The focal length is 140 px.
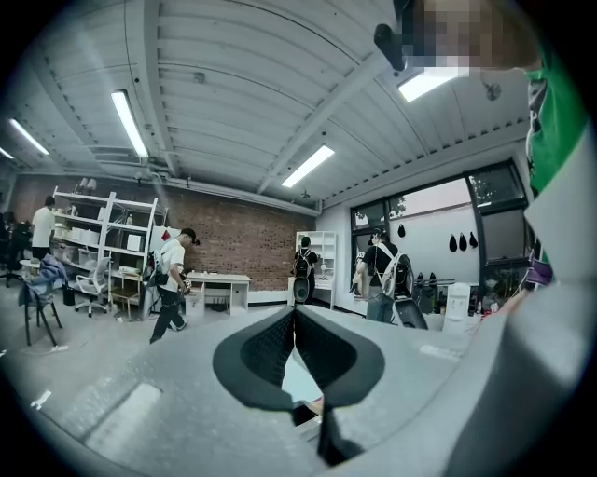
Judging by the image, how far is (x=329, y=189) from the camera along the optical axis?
11.209ft

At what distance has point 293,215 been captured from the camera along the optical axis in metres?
4.075

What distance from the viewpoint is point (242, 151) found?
85.11 inches

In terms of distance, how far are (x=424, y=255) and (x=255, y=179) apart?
3897 millimetres

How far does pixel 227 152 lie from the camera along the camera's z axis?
2155mm

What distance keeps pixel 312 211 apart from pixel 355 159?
195.0cm

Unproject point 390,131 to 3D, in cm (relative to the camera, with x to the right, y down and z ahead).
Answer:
(133.8, -150.2, 151.6)

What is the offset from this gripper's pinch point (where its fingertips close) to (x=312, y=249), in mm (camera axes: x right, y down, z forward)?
(395, 272, 3532)

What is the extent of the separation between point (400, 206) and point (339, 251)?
5.942 feet

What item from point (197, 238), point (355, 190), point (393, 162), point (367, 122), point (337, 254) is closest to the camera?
point (367, 122)

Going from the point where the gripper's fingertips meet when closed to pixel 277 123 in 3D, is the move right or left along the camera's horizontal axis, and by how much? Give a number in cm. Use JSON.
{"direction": "left", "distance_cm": 26.8}

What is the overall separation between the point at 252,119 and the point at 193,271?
303.6cm

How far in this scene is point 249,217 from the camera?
340.2cm

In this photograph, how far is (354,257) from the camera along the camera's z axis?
3.518 metres

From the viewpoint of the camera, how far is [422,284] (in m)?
1.730

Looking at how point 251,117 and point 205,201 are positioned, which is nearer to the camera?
point 251,117

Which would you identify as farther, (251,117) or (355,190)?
(355,190)

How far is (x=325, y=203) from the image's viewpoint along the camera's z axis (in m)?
4.015

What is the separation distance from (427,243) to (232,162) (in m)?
4.047

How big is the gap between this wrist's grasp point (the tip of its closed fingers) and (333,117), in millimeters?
2153

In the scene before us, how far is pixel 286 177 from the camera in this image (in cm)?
238.8

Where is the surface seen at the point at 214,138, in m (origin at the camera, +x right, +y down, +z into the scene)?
(-1.312, -1.573, 1.791)

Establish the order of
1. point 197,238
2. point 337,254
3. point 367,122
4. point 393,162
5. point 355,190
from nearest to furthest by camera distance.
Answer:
point 367,122
point 393,162
point 197,238
point 355,190
point 337,254

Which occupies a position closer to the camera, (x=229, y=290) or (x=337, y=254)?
(x=229, y=290)

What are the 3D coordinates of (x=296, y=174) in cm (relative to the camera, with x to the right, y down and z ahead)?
(-0.6, -104.3, 224.9)

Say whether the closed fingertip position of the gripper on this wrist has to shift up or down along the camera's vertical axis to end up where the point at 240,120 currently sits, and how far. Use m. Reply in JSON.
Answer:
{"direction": "up", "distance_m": 1.647}

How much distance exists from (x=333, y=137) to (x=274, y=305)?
12.481 feet
